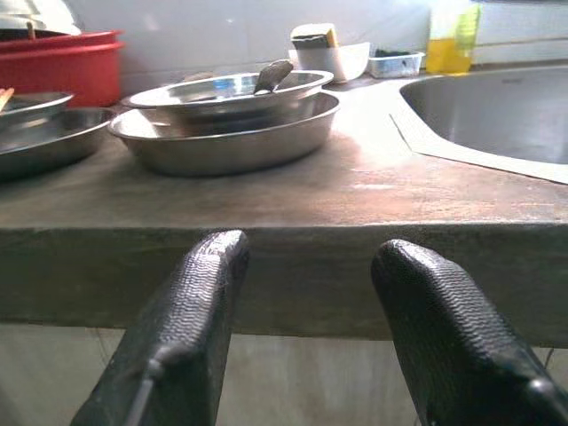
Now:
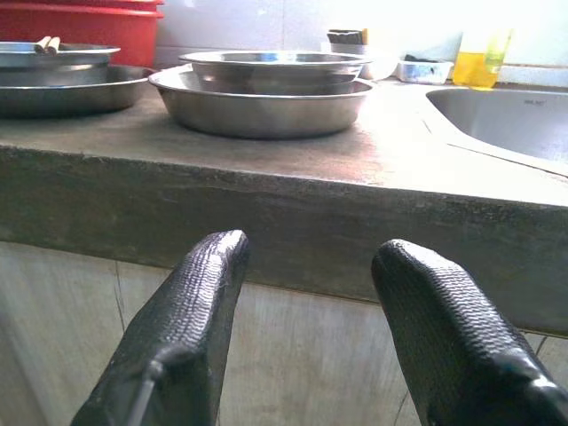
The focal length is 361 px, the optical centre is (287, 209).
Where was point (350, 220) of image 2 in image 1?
[324, 263]
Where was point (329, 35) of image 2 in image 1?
[294, 42]
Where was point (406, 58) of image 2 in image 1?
[376, 53]
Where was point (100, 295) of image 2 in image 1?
[85, 358]
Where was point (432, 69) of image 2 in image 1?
[404, 62]
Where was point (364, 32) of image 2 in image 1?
[329, 34]
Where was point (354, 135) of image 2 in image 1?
[324, 157]
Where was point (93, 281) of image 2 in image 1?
[75, 346]
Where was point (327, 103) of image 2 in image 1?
[291, 131]
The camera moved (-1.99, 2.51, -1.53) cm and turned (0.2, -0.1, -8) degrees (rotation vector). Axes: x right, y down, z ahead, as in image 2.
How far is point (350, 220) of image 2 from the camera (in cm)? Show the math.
In image 1: (324, 263)
Lens distortion: small
Corrected for the turn = (324, 263) rotated by (-0.2, 0.1, 8) degrees = (317, 269)
Parallax in y = 269 - 220 = 49 px
Pixels from centre = 269 - 209 = 60 px
Depth = (focal length × move down - pixels from centre × move ahead) / parallax = (361 × 2.51 - 60 × (-1.53)) / 49 = (906.11 - (-91.8)) / 49 = 997.91 / 49 = 20.4 cm
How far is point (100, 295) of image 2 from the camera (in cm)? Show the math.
In image 1: (85, 358)
Lens distortion: small
Corrected for the turn = (85, 358) rotated by (-0.2, 0.1, 8) degrees = (67, 330)
Parallax in y = 330 - 295 = 35 px
Pixels from centre = 330 - 209 = 121 px
Depth = (focal length × move down - pixels from centre × move ahead) / parallax = (361 × 2.51 - 121 × (-1.53)) / 35 = (906.11 - (-185.13)) / 35 = 1091.24 / 35 = 31.2 cm
